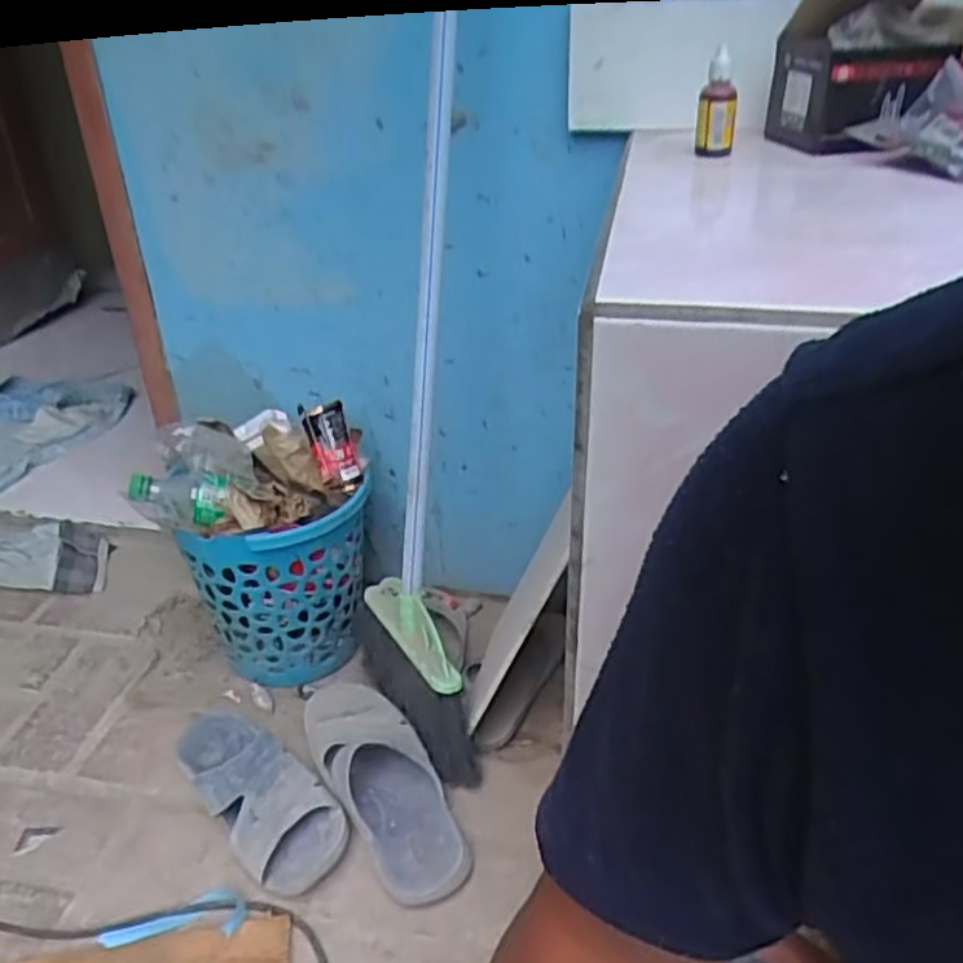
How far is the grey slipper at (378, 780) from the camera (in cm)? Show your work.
Opposite edges: (330, 684), (448, 897)
True span across the view ≈ 25.0 cm
Apparent span = sqrt((448 - 330)^2 + (897 - 684)^2) = 244 px
Focal length ≈ 820 px
Distance = focal length * true span / apparent span = 820 * 25.0 / 244 = 84.0 cm
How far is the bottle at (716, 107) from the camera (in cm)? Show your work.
Opposite edges: (723, 44), (712, 157)
True span across the view ≈ 9.6 cm
Apparent span = sqrt((723 - 712)^2 + (157 - 44)^2) = 114 px
Distance = focal length * true span / apparent span = 820 * 9.6 / 114 = 69.1 cm
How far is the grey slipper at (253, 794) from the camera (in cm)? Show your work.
Opposite edges: (197, 715), (323, 878)
True span across the view ≈ 21.6 cm
Apparent span = sqrt((323 - 197)^2 + (878 - 715)^2) = 206 px
Distance = focal length * true span / apparent span = 820 * 21.6 / 206 = 86.0 cm
